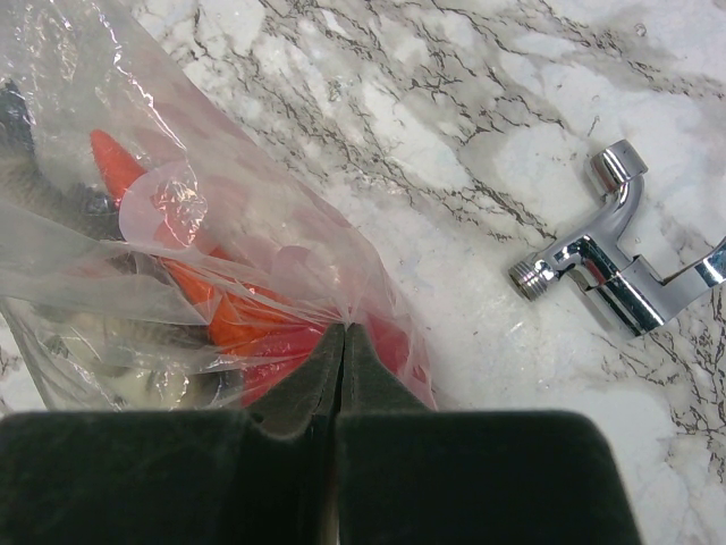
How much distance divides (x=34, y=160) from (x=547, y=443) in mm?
289

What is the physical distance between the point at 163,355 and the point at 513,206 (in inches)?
7.41

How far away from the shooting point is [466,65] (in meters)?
0.23

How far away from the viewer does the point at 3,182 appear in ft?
0.76

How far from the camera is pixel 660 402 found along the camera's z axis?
8.62 inches

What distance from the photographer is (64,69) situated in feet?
0.80

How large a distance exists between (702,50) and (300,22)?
0.669 ft

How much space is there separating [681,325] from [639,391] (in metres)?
0.04

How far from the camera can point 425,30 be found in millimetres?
232

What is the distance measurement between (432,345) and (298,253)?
3.48 inches

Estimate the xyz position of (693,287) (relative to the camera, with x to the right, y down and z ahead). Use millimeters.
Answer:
(143, 6, 192)

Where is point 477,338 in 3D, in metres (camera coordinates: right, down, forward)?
(0.057, 0.033, 0.230)

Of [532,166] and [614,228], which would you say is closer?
[614,228]

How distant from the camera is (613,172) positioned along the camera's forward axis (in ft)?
0.67

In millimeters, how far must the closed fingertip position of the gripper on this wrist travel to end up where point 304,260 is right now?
52

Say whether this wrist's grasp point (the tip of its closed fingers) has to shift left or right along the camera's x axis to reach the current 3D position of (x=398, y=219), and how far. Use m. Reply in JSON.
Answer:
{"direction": "right", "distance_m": 0.023}

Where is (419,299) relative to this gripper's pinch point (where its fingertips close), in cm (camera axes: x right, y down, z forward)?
(3.4, -0.7, 8.4)

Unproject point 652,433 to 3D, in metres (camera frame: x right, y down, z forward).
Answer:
(0.143, 0.079, 0.220)

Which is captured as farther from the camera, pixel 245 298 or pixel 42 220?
pixel 42 220

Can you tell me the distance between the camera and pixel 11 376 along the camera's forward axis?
0.26 meters

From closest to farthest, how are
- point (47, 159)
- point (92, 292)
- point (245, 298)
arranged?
point (245, 298) < point (92, 292) < point (47, 159)

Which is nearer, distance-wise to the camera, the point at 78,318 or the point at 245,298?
the point at 245,298

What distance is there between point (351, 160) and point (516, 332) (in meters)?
0.12

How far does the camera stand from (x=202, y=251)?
7.61 inches

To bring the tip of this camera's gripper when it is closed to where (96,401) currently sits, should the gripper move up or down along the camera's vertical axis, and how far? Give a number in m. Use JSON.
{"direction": "down", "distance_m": 0.048}

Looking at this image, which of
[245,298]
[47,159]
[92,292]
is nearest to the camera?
[245,298]

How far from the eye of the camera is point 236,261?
19.1cm
